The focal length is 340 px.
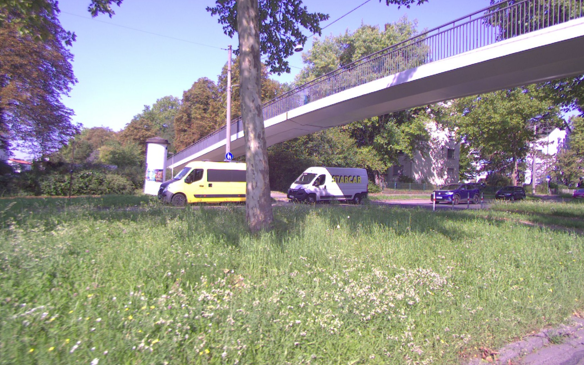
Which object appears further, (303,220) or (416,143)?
(416,143)

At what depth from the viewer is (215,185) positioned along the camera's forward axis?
61.2ft

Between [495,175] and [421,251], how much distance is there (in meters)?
60.3

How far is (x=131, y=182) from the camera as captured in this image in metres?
25.8

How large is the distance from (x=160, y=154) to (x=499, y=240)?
22137mm

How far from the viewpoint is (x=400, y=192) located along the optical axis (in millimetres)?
31472

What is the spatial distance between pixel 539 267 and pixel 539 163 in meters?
69.8

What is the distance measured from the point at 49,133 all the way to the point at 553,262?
26918mm

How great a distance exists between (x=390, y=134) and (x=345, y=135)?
204 inches

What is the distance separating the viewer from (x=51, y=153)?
21678 mm

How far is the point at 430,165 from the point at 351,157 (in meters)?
21.6

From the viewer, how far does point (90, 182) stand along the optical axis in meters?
21.4

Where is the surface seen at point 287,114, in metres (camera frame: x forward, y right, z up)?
(21.39, -0.33, 4.11)

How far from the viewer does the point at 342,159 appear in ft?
107

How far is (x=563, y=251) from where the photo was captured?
250 inches

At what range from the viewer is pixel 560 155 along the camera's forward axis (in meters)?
67.3

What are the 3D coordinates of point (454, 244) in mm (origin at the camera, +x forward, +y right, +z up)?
(5871, 2777, -1008)

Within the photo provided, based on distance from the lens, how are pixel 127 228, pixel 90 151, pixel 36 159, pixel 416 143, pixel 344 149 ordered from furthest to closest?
pixel 90 151 → pixel 416 143 → pixel 344 149 → pixel 36 159 → pixel 127 228

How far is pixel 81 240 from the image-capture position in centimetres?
492

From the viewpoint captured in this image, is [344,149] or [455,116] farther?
[455,116]

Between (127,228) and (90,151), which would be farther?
(90,151)

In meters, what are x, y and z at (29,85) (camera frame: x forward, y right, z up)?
(18.31, -14.57, 5.19)

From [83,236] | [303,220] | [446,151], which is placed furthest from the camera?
[446,151]
